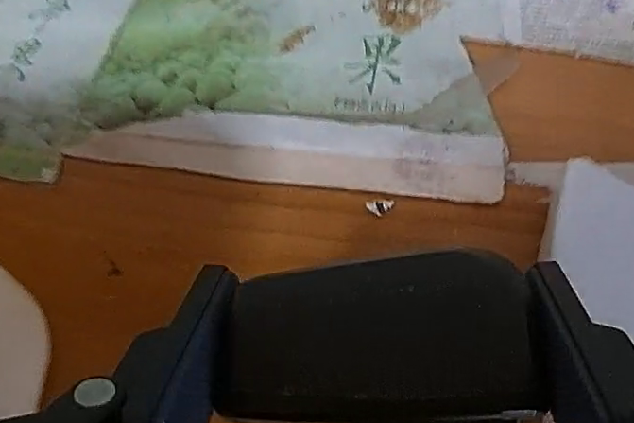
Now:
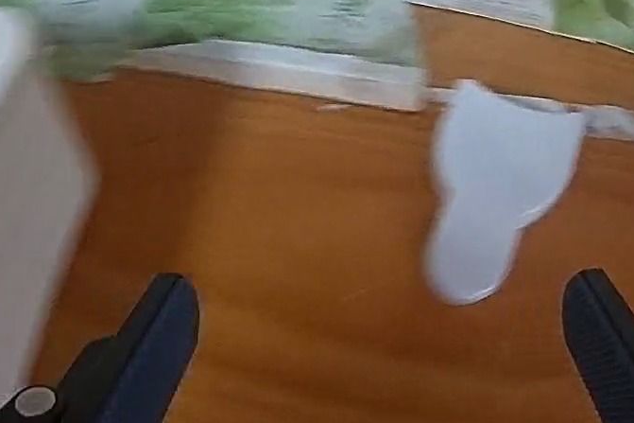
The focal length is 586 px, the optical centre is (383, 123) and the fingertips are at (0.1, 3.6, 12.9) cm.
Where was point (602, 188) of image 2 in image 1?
out of view
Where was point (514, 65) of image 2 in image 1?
[615, 121]
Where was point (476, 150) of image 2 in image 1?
[612, 261]
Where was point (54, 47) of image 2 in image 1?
out of view
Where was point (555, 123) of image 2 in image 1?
out of view
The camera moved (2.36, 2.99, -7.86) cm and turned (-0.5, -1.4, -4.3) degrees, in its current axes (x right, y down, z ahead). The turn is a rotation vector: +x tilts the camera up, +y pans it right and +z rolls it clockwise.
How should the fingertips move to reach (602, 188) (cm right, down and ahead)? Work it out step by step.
In image 1: out of view, so can't triangulate
Depth ≈ 22.9 cm
Right of the camera ≈ 9.0 cm
Down from the camera ≈ 2.7 cm
From the fingertips = (right, down, depth) - fingertips = (9.0, 2.7, 22.9) - (0.1, 3.6, 12.9) = (8.9, -0.9, 10.0) cm
Would the fingertips close on that exact spot? no
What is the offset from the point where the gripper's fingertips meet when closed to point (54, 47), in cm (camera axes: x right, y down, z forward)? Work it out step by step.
In image 1: out of view, so can't triangulate
Depth ≈ 27.4 cm
Right of the camera ≈ -17.5 cm
Down from the camera ≈ -4.0 cm
From the fingertips = (right, down, depth) - fingertips = (-17.5, -4.0, 27.4) - (0.1, 3.6, 12.9) = (-17.6, -7.6, 14.5) cm
Would the fingertips close on that exact spot? no
